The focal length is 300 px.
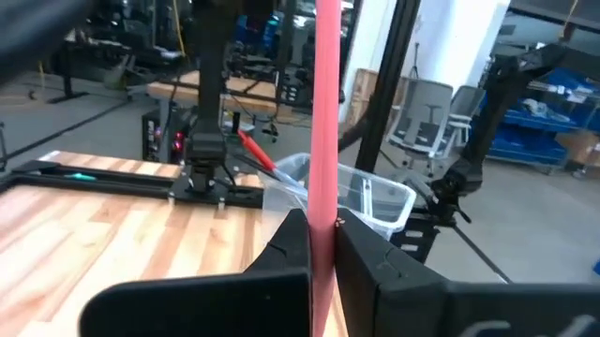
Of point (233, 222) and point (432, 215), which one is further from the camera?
point (432, 215)

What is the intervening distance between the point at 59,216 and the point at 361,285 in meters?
0.669

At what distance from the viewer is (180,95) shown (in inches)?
69.42

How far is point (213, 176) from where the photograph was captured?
679 millimetres

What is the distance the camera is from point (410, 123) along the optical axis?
2.942 m

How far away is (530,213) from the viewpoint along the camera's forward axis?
124.68 inches

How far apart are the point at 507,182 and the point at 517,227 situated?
151.7cm

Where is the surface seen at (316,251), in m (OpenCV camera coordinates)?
(0.003, 0.019, 0.072)

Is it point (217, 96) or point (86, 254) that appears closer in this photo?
point (86, 254)

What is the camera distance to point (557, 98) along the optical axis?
4208 millimetres

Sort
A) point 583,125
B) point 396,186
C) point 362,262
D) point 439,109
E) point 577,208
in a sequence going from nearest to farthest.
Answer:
point 362,262, point 396,186, point 439,109, point 577,208, point 583,125

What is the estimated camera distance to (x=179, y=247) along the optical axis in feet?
1.749

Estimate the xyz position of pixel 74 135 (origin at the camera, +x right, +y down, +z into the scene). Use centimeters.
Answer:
(-216.4, -34.6, 286.0)

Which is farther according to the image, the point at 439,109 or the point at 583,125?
the point at 583,125

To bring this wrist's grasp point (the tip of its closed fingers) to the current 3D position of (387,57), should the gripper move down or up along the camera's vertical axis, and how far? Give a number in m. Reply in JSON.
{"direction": "up", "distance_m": 0.248}

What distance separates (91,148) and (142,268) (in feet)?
9.002

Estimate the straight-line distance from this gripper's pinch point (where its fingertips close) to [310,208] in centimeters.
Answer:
1.8

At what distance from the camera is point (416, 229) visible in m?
0.761

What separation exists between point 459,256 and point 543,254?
2.669 feet

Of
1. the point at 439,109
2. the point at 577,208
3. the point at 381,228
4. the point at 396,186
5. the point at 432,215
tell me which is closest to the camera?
the point at 381,228

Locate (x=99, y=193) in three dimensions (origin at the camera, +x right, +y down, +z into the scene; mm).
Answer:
(-432, 47, 643)

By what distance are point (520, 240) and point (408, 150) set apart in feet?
4.035

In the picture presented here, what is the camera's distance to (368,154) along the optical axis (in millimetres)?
670

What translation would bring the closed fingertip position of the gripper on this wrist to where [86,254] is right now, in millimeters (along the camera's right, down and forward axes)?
(-354, 113, 370)

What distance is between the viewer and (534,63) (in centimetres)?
61.1

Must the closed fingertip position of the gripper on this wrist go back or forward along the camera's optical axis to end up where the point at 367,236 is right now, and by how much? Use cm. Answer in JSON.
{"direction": "back", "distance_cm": 2.8}

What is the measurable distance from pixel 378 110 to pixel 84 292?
59.0cm
